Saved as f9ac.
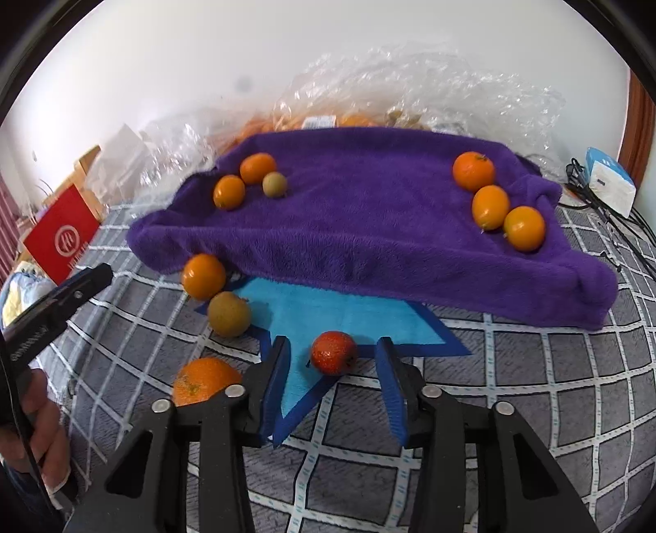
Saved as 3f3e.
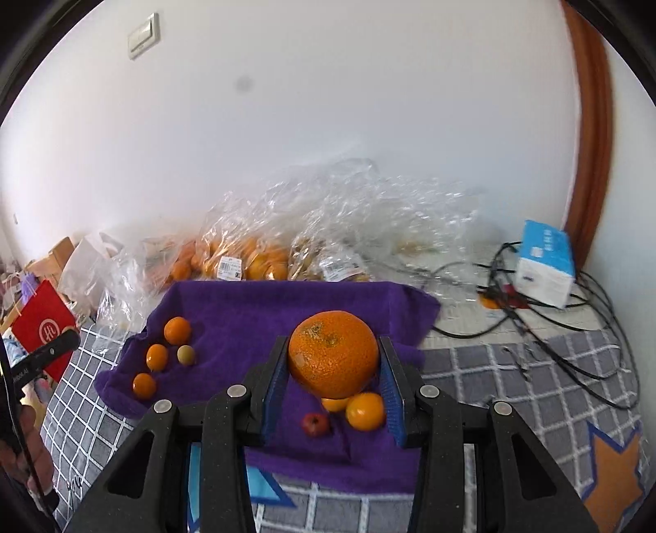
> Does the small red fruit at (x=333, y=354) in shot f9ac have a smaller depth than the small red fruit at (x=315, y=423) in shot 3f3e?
yes
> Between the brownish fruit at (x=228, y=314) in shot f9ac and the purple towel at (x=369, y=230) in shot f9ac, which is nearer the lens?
the brownish fruit
